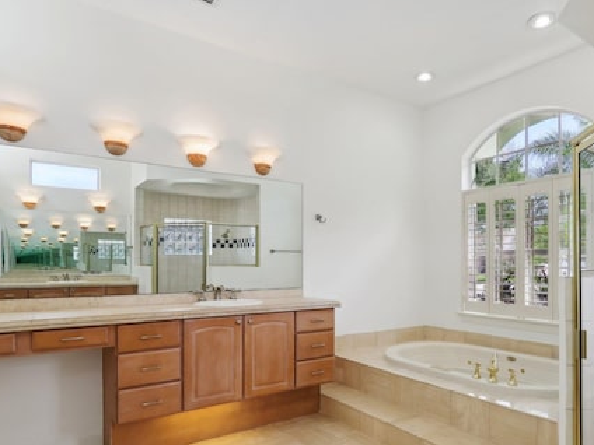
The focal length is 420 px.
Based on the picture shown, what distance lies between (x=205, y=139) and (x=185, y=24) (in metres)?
0.78

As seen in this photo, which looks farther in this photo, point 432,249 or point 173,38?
point 432,249

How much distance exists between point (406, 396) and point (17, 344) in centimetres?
235

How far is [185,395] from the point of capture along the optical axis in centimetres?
264

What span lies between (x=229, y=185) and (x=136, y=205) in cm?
69

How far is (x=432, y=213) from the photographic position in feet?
14.3

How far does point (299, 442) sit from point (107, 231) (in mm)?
1909

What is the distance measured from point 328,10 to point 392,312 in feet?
9.02

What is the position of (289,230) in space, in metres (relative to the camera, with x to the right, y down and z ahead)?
(-0.05, 0.07, 3.68)

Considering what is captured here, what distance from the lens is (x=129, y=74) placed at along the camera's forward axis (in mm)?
3122

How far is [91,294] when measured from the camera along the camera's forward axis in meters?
2.92

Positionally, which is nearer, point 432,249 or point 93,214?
point 93,214

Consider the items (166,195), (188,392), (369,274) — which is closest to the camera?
(188,392)

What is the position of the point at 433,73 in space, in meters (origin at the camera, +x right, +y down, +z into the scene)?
(1.21, -1.30, 3.70)

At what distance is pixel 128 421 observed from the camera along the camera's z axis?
8.23ft

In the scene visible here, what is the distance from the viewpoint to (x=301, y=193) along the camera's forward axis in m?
3.77

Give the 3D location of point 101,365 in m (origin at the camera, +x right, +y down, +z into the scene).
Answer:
(-1.26, 0.95, 2.88)

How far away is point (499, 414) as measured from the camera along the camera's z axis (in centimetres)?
228

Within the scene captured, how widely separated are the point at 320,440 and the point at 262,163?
2.14 metres

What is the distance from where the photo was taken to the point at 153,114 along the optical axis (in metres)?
3.19

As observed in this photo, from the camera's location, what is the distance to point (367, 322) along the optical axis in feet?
13.2

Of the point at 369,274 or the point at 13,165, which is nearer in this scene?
the point at 13,165

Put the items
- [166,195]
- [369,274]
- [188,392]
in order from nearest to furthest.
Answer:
[188,392]
[166,195]
[369,274]
